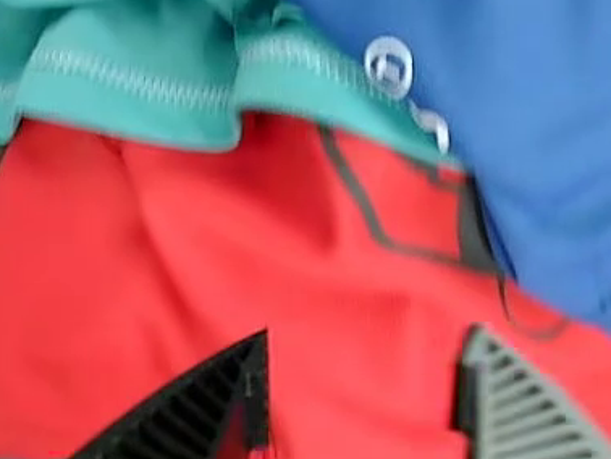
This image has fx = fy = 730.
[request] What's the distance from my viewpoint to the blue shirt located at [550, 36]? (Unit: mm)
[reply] 192 millimeters.
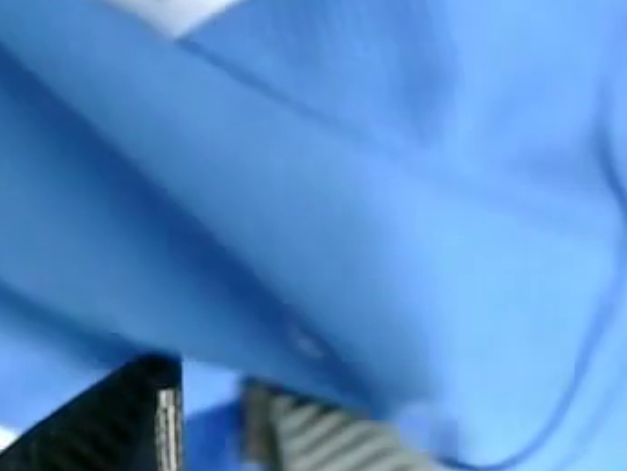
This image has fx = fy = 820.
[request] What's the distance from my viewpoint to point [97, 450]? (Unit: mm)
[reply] 100 millimeters.
